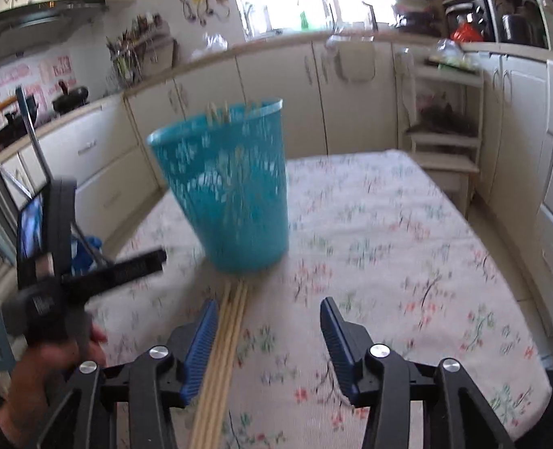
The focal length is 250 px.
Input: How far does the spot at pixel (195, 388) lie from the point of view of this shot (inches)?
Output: 2.8 in from the camera.
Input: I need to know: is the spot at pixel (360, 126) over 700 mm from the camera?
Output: Yes
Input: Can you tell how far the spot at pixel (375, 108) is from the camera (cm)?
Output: I'd say 103.3 cm.
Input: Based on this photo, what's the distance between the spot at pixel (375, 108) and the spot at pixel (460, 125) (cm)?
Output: Best guess: 41.6 cm.
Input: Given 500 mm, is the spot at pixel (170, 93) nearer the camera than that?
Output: No
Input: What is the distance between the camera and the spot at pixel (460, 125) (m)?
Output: 0.815 m or so.
